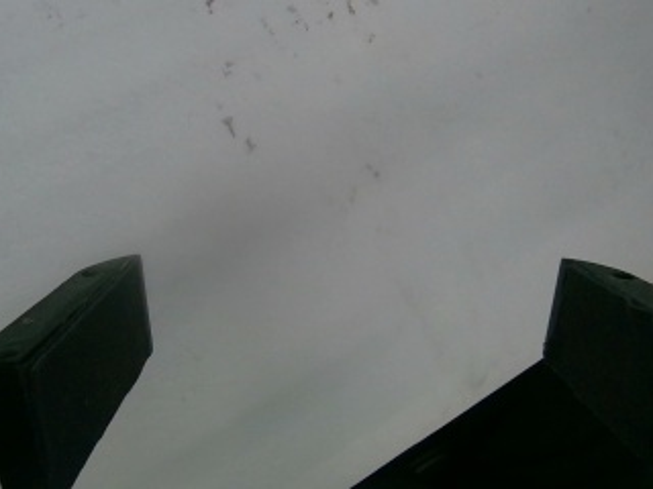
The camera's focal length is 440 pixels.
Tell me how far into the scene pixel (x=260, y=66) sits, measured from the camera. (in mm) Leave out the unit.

163

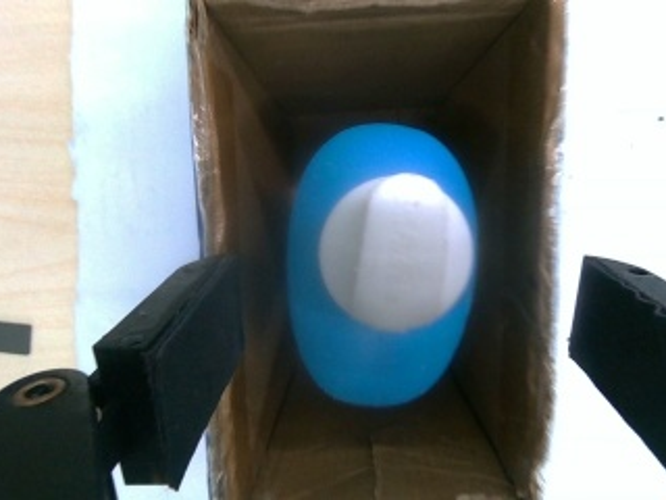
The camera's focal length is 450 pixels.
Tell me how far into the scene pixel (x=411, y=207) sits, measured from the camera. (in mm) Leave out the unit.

85

